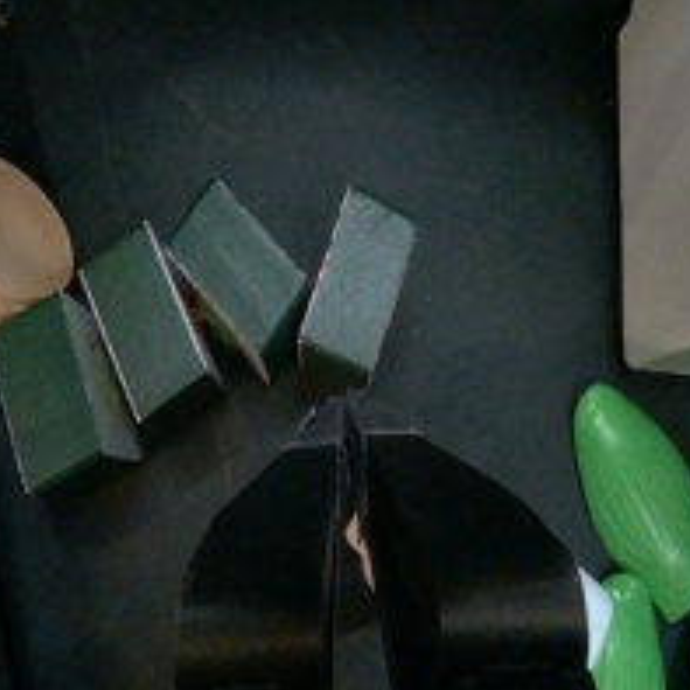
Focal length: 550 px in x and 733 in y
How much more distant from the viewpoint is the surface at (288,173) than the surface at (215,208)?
1.7 inches
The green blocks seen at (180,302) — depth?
5.7 inches
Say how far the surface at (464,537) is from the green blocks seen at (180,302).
3.7 inches
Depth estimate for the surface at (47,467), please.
5.3 inches
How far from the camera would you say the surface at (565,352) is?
7.2 inches
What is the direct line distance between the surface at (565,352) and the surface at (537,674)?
4.9 inches
